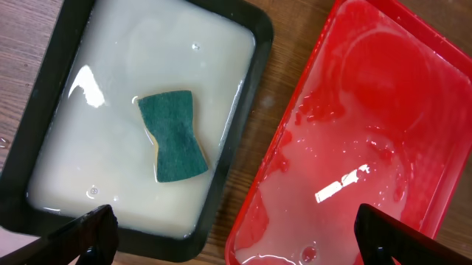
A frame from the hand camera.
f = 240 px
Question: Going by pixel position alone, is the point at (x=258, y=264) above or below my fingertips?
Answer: Below.

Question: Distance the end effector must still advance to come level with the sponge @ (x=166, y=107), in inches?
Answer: 6.8 in.

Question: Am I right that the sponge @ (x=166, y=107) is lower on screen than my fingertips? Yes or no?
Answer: No.

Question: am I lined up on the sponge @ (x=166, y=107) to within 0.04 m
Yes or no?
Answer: No.

